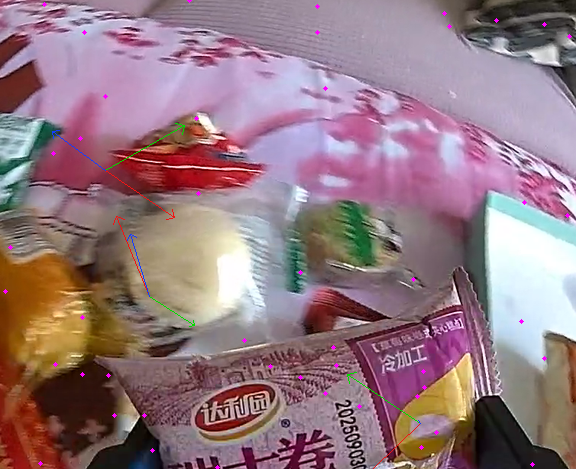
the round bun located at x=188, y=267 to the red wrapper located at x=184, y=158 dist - 5.6 centimetres.
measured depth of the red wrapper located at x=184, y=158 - 21.8 centimetres.
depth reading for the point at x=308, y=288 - 23.2 centimetres.
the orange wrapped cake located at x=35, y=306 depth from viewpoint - 15.4 centimetres.
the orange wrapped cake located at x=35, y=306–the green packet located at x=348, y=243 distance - 15.4 centimetres.
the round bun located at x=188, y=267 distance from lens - 19.3 centimetres.
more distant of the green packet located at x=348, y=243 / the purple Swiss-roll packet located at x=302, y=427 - The green packet.
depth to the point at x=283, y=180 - 28.9 centimetres.
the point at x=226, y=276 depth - 19.8 centimetres.
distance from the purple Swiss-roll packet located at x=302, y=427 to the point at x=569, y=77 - 59.2 centimetres.
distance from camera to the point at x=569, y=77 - 49.8 centimetres.
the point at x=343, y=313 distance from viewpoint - 20.9 centimetres.
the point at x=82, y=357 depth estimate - 17.0 centimetres.
